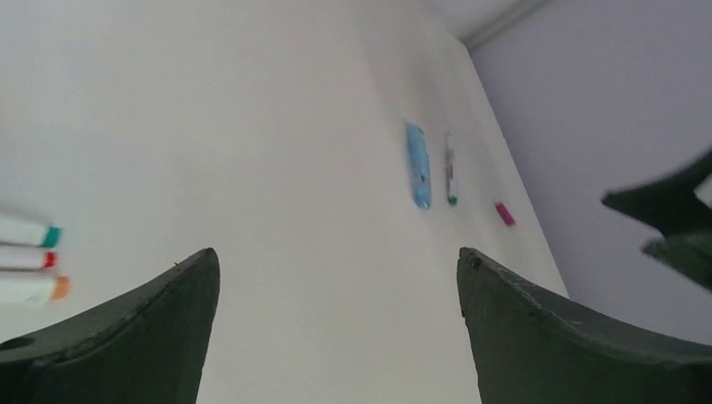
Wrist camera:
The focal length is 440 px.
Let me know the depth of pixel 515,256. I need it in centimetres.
Pixel 515,256 sits about 64.9 centimeters away.
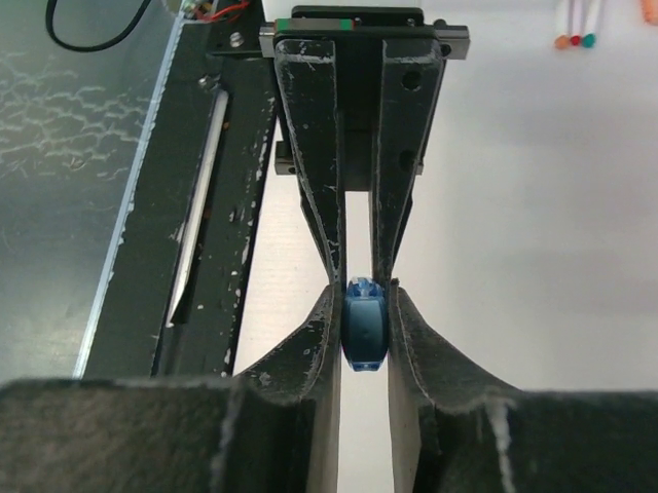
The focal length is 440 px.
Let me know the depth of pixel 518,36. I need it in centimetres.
Pixel 518,36 sits about 41.3 centimeters away.
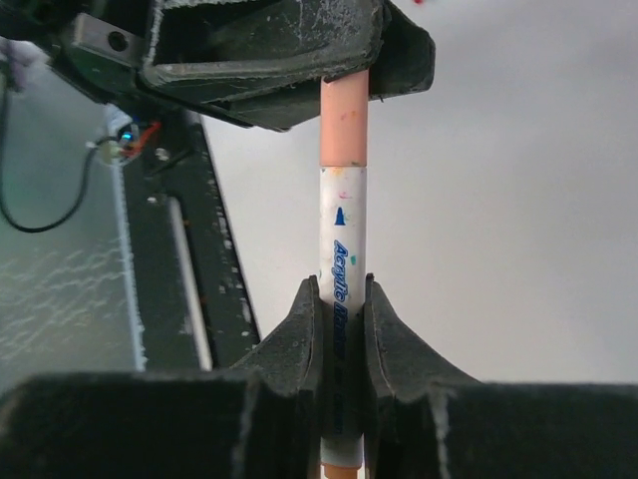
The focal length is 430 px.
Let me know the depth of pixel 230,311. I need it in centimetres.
Pixel 230,311 sits about 40.3 centimeters away.
